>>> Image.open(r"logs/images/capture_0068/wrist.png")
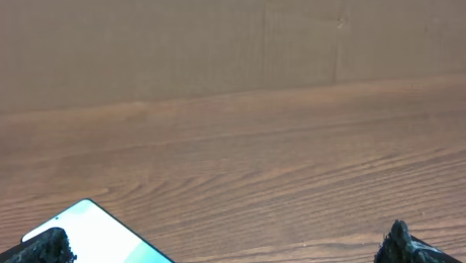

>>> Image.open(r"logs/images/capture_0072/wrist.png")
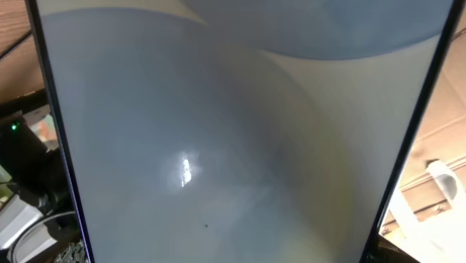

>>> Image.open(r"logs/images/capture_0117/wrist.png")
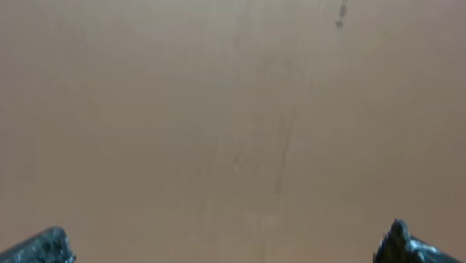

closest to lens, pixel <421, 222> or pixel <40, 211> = pixel <40, 211>
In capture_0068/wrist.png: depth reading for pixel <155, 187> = 38.4 cm
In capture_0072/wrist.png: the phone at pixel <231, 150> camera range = 7.2 cm
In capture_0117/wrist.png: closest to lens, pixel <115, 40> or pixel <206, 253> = pixel <115, 40>
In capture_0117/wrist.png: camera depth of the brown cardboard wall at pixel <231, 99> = 61.1 cm
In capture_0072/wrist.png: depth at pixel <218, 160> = 7.3 cm
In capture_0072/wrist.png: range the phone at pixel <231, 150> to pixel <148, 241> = 3.3 cm
